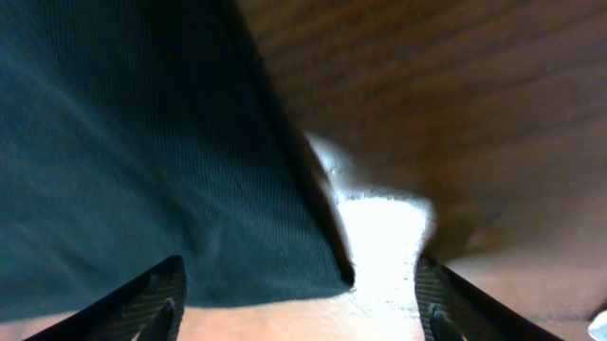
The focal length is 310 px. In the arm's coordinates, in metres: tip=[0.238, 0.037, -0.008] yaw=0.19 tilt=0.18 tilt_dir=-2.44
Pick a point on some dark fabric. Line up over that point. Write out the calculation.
Dark fabric: pixel (148, 176)
Spot straight below the gripper: (302, 268)
Gap right in the image ≈ -0.048 m
Gap up in the image ≈ 0.029 m
Image right, in the arm's axes = (cos(yaw), sin(yaw)) = (cos(0.19), sin(0.19)) = (0.982, 0.189)
Image up, in the arm's axes = (-sin(yaw), cos(yaw)) = (-0.189, 0.982)
Move = gap right * image right + gap up * image up = -0.048 * (0.982, 0.189) + 0.029 * (-0.189, 0.982) = (-0.053, 0.019) m
Target = tip + move = (0.238, 0.037) + (-0.053, 0.019) = (0.185, 0.056) m
Distance to move = sqrt((-0.053)^2 + 0.019^2) = 0.056 m
Lined up before moving (within 0.02 m)? 0.056 >= 0.02, so no
